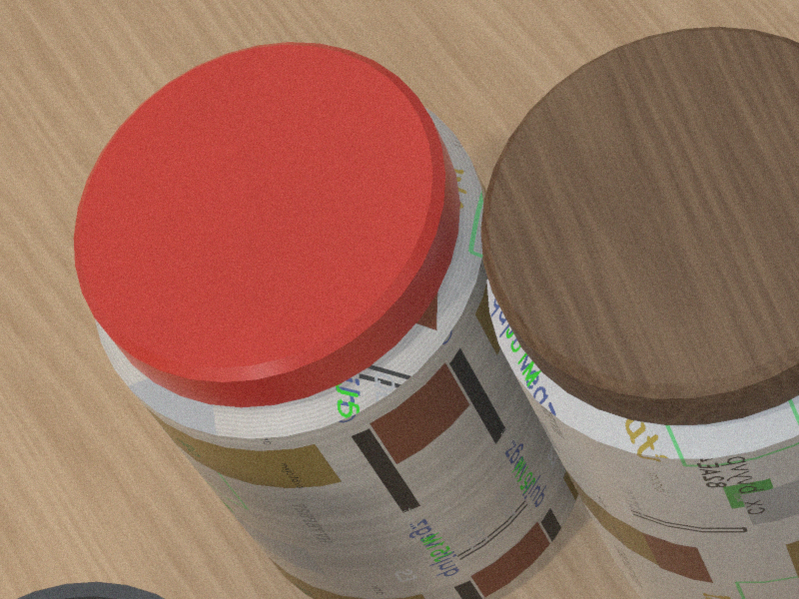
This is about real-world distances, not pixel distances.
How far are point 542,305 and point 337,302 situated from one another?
41mm

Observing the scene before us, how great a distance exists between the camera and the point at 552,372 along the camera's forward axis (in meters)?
0.48

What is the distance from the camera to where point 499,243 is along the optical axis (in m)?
0.48

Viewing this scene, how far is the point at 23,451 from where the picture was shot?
64.2 cm

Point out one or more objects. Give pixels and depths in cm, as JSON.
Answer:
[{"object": "jar", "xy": [321, 323], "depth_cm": 49.0}]

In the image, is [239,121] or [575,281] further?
[239,121]

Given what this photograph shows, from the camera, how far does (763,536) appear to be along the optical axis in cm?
50.5

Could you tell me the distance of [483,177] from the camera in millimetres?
643

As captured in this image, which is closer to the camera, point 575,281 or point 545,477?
point 575,281

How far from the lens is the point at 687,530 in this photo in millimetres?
506

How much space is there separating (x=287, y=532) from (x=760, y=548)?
102mm

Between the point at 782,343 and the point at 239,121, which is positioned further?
the point at 239,121

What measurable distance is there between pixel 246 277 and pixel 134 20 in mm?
214

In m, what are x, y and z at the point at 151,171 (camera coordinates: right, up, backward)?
(-0.049, 0.025, -0.518)

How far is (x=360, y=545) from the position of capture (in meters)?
0.55

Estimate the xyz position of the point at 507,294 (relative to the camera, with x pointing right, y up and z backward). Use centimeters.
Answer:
(2.0, 0.1, -47.9)

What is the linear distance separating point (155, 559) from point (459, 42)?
0.503ft

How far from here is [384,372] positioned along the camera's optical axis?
0.50 metres
